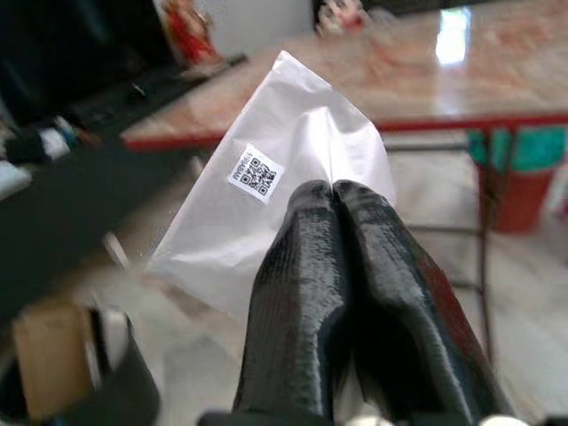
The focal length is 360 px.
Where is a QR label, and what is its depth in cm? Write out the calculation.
Location: (256, 173)
Endpoints: (237, 161), (275, 185)
Size in the image = √((275 - 237)² + (185 - 161)²) = 45 px
Physical size ≈ 1.4 cm
Distance from the camera = focal length · physical size / size in the image = 360 · 1.4 / 45 = 11.2 cm
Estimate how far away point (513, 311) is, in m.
0.986
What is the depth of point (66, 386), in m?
0.866
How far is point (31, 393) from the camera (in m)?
0.826
